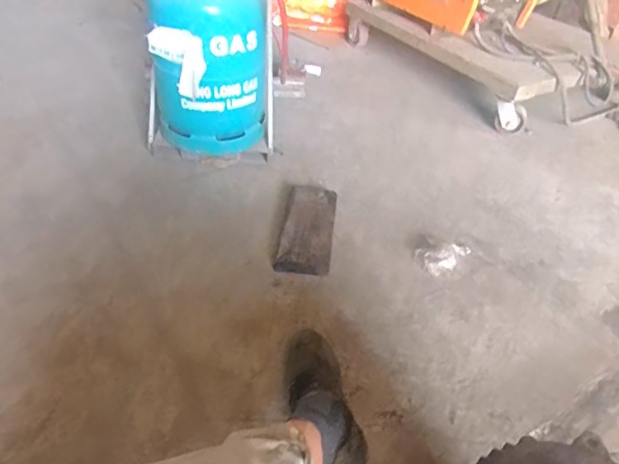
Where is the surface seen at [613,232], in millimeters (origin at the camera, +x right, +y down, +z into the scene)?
(785, 1, 1301)

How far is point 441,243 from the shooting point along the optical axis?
45.42 inches

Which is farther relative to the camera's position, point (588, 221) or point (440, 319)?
point (588, 221)

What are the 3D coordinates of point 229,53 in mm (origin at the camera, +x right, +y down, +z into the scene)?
(-191, -424, 1196)

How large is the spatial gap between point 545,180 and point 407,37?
863mm

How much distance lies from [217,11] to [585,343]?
1086 mm

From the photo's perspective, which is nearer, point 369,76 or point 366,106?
point 366,106

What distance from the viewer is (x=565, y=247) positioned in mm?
1242

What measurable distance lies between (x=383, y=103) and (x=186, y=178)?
930 millimetres

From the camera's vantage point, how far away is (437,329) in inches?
39.86

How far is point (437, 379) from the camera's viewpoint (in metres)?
0.922

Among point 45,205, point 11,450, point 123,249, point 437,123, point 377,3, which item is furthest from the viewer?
point 377,3

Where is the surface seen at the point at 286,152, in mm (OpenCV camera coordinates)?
(-66, -230, 1457)

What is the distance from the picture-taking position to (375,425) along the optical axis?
33.18 inches

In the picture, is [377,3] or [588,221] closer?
[588,221]

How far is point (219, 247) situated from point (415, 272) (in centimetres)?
45.0

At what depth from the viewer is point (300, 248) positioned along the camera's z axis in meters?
1.125

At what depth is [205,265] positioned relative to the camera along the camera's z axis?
1.103 m

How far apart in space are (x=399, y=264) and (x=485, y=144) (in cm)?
69.8

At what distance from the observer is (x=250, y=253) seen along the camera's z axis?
1139 mm

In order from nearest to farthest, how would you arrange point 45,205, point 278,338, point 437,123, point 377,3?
point 278,338
point 45,205
point 437,123
point 377,3

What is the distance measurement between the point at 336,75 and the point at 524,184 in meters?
0.921

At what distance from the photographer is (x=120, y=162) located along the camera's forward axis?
1.366 metres
